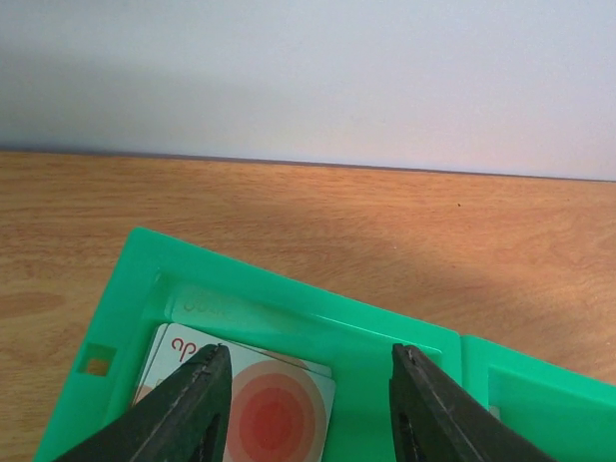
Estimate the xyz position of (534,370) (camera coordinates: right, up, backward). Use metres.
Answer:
(0.092, -0.056, -0.157)

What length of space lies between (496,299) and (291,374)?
173 millimetres

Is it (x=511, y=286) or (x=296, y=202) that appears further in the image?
(x=511, y=286)

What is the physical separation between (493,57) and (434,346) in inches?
5.31

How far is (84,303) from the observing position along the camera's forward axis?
6.36 inches

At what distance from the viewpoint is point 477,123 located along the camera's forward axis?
0.238 metres

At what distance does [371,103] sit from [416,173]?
10.4cm

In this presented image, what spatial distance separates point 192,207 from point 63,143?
0.063 meters

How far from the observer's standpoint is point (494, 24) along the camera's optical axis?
159 mm

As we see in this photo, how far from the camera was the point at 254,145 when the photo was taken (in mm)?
212

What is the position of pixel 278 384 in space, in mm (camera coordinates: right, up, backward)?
(-14, -71, -181)

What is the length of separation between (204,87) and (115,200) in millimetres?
69

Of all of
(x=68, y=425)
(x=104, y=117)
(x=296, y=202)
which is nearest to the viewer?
(x=68, y=425)

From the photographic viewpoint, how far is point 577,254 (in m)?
0.349

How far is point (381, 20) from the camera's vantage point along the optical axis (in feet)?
0.473

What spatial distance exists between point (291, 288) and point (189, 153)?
11.9 centimetres

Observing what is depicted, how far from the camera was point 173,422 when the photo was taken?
6.5 centimetres

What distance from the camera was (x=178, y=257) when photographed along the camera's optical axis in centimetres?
10.9

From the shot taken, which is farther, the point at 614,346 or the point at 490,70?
the point at 614,346

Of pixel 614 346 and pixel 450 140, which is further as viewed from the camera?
pixel 614 346

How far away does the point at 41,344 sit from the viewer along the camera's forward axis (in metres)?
0.150

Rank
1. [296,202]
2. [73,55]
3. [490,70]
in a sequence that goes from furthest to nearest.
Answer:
[296,202]
[490,70]
[73,55]

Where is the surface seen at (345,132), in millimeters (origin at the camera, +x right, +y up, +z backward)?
(21, 55, -218)
